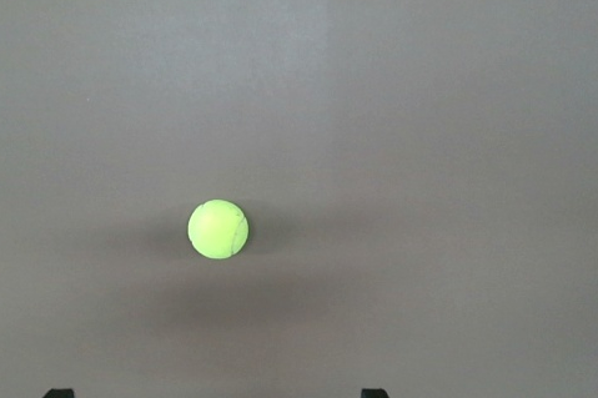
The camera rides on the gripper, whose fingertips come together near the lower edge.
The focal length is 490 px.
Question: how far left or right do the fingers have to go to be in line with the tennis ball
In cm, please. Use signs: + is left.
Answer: +2.6

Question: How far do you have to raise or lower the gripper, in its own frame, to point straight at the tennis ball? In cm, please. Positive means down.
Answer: -1.7

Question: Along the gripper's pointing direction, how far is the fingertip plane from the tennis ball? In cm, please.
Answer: 36.3

